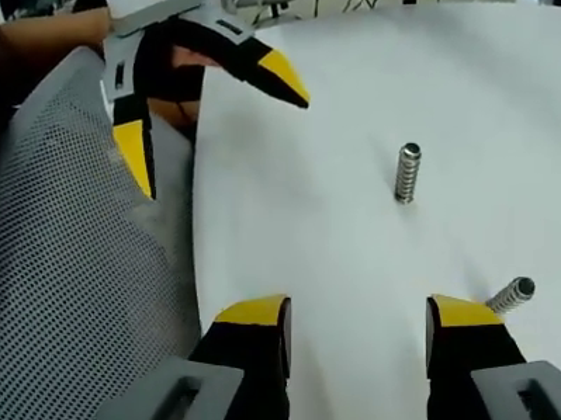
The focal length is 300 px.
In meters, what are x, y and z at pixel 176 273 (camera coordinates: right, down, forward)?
(-0.096, 0.058, 0.257)

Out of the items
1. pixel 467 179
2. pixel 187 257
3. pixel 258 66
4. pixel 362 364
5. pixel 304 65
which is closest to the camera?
pixel 362 364

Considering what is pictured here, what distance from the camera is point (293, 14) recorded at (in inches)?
87.63

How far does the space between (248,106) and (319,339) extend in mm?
274

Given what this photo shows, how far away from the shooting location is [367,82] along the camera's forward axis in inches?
12.97

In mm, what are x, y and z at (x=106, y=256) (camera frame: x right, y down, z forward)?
(-144, 41, 212)

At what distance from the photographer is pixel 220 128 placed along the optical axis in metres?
0.336

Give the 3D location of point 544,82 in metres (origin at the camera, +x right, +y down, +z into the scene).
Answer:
(0.364, -0.173, 0.268)

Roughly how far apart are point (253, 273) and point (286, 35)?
0.411m

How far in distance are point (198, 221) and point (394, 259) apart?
170 millimetres

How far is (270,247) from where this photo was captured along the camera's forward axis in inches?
9.31

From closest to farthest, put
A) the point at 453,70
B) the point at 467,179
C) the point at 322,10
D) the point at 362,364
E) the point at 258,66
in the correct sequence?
1. the point at 362,364
2. the point at 258,66
3. the point at 467,179
4. the point at 453,70
5. the point at 322,10

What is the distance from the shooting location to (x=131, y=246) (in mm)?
237

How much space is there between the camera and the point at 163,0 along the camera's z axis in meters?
0.178

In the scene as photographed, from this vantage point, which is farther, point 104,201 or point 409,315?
point 104,201

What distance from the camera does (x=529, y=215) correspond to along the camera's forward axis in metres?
0.187

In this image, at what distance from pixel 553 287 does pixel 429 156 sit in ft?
0.539

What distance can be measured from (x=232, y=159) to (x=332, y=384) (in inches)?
8.86

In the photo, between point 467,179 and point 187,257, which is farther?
point 187,257

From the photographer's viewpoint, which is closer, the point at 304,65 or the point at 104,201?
the point at 104,201

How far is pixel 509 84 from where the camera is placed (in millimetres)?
278

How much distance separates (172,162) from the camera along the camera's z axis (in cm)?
29.8

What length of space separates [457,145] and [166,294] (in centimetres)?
30.1
